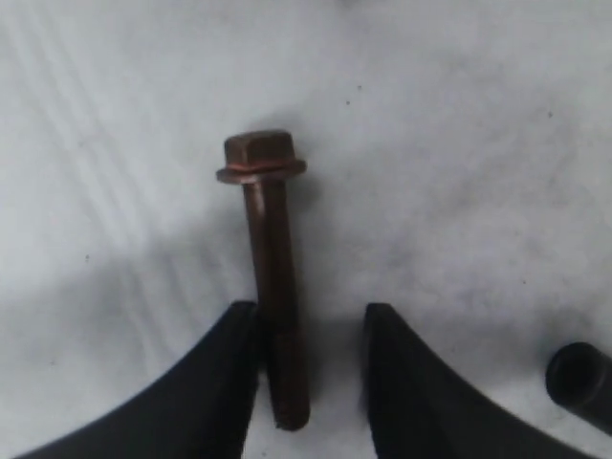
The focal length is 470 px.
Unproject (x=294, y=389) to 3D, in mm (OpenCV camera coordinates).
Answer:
(-3, 42, 109)

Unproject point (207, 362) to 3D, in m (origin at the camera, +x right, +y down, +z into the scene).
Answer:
(-0.018, 0.028, 0.085)

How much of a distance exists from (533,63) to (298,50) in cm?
5.6

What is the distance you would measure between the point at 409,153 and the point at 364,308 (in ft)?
0.131

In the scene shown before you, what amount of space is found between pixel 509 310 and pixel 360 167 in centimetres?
5.5

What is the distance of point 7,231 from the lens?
0.107 meters

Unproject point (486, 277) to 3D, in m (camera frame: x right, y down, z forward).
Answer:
(0.046, 0.018, 0.121)

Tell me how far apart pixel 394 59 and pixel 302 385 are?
0.258 feet

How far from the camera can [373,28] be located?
4.22 inches

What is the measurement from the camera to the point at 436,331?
122 mm

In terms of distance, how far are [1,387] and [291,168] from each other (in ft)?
0.286

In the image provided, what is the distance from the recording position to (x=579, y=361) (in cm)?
11.7

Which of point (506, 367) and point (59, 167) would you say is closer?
point (59, 167)

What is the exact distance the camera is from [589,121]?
4.59 inches

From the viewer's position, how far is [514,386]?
127 millimetres

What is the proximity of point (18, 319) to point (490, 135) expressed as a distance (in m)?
0.119

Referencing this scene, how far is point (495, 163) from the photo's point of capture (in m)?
0.116

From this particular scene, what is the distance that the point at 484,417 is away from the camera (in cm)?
7.1

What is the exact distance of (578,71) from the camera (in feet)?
0.374
